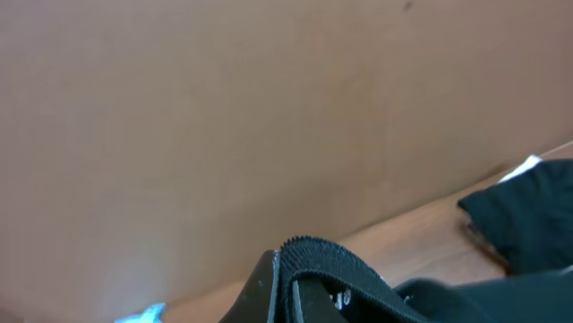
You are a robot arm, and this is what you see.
1. distance from camera to pixel <258, 72>? (in centimetres)
About 44.4 centimetres
2. Give an estimate of the distance between pixel <448, 186> and pixel <137, 49>. (in centimetres)
About 81.3 centimetres
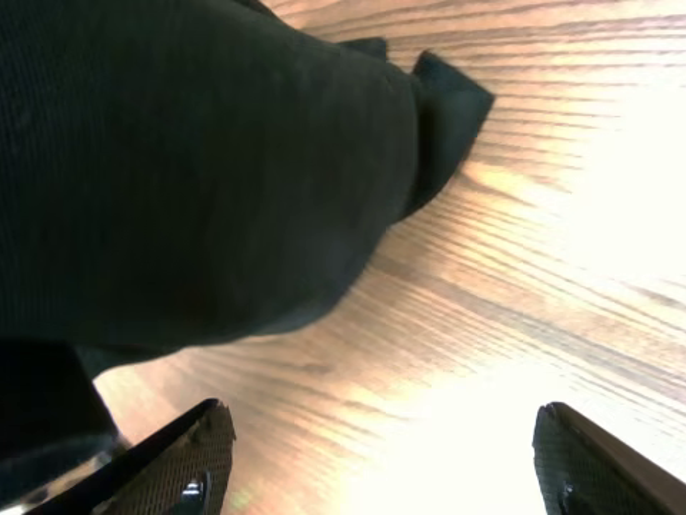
3. distance from camera to pixel <435, 133>? (in centimetres)
About 26.6 centimetres
4. Give an estimate of the distance between pixel <548, 229> and pixel <552, 372>. (in centimetres)
About 7.8 centimetres
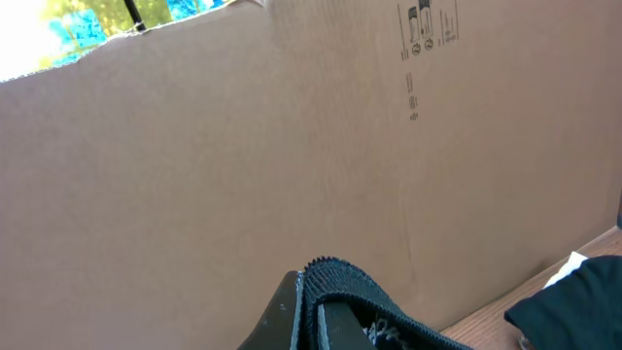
5. distance from camera to pixel <362, 111>? (in centimetres)
About 46.5 centimetres
6. Give an estimate of the distance between pixel <362, 111> and pixel <127, 227>. (in centimetres)
About 35.2 centimetres
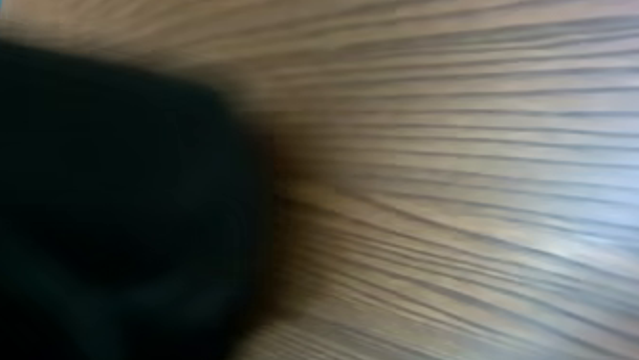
7. distance from camera to pixel <366, 142>? (in centimetres)
About 34.7 centimetres
8. Give an estimate of the distance between pixel <469, 267> and pixel <333, 202>. (in centimetres)
About 7.9 centimetres
